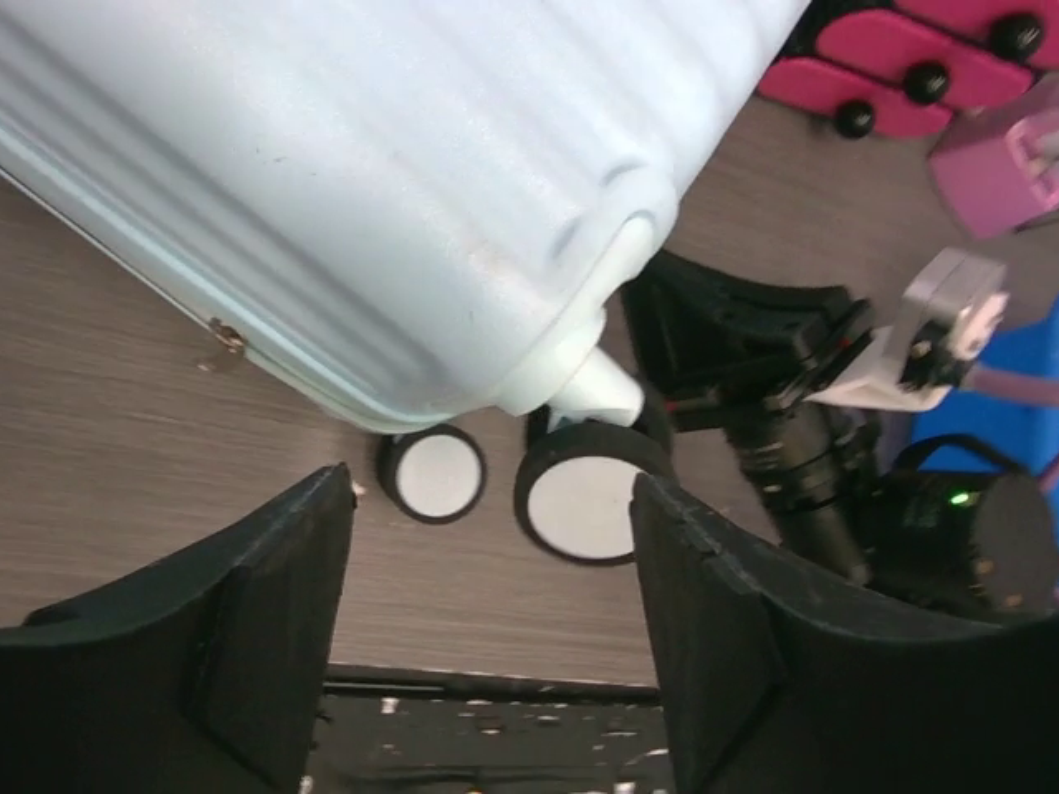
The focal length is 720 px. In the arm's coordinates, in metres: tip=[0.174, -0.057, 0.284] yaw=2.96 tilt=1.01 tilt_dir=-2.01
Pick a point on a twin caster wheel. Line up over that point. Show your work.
Twin caster wheel: pixel (586, 459)
Where the gripper would land: (309, 470)
Gap right in the image ≈ 0.056 m
Gap up in the image ≈ 0.006 m
Image right, in the arm's axes = (cos(yaw), sin(yaw)) = (cos(2.96), sin(2.96)) = (-0.984, 0.181)
Image up, in the arm's axes = (-sin(yaw), cos(yaw)) = (-0.181, -0.984)
Move = gap right * image right + gap up * image up = 0.056 * (-0.984, 0.181) + 0.006 * (-0.181, -0.984) = (-0.056, 0.004) m
Target = tip + move = (0.174, -0.057) + (-0.056, 0.004) = (0.118, -0.053) m
Length of the move = sqrt((-0.056)^2 + 0.004^2) = 0.056 m
Lined up before the move (within 0.02 m)? 0.056 >= 0.02, so no
